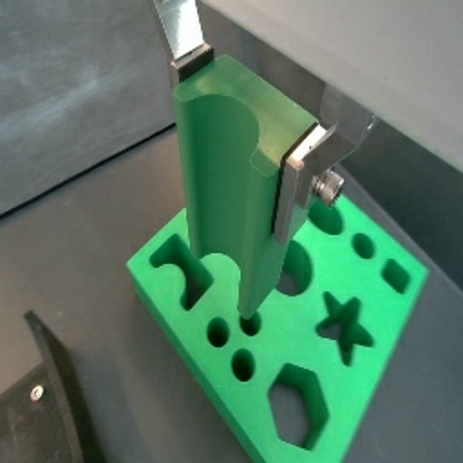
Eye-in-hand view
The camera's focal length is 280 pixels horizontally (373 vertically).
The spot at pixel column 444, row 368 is 0.00 m above the tabletop.
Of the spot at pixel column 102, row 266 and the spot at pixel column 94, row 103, the spot at pixel column 102, row 266 is lower.
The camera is 0.30 m above the tabletop.
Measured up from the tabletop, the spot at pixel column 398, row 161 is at 0.05 m.
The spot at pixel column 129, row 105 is 0.03 m above the tabletop.
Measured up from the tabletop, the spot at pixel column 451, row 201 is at 0.06 m.
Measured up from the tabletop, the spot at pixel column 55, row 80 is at 0.07 m.
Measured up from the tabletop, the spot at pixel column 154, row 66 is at 0.05 m.
